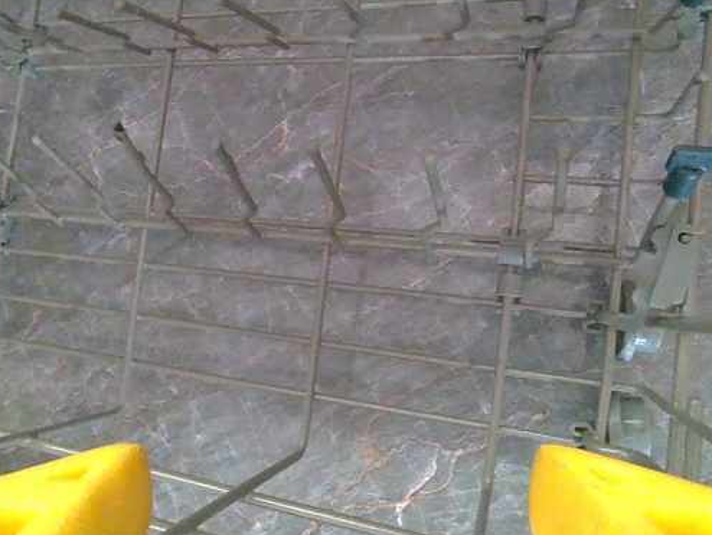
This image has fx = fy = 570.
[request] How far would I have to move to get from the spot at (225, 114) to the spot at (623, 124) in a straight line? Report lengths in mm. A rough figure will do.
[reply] 223
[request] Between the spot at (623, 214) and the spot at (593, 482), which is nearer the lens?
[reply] spot at (593, 482)
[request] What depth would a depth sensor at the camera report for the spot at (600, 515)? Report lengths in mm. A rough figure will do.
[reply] 72
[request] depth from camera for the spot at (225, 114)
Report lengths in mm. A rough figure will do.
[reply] 343
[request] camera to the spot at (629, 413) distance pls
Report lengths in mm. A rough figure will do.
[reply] 261
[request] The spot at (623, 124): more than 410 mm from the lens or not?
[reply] No.
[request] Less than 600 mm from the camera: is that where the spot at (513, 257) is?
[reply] Yes.
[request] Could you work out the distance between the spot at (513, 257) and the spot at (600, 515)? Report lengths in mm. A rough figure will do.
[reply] 190
